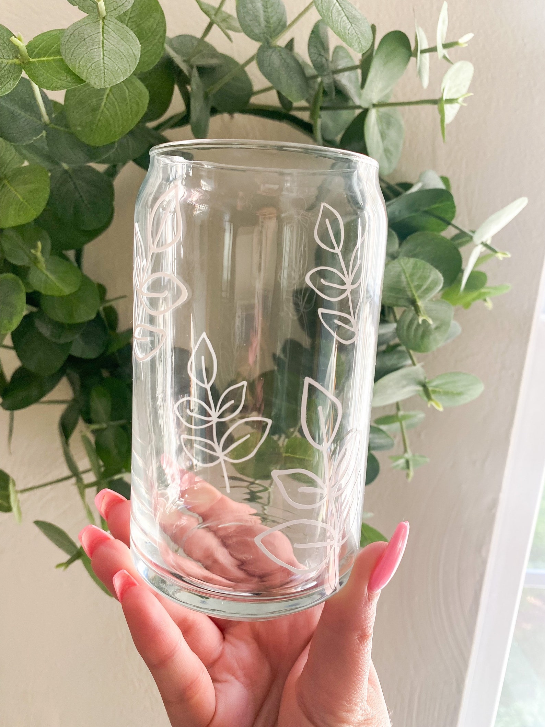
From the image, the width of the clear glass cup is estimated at 74 mm.
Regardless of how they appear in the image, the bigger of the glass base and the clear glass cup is the clear glass cup.
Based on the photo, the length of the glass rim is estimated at 66 mm.
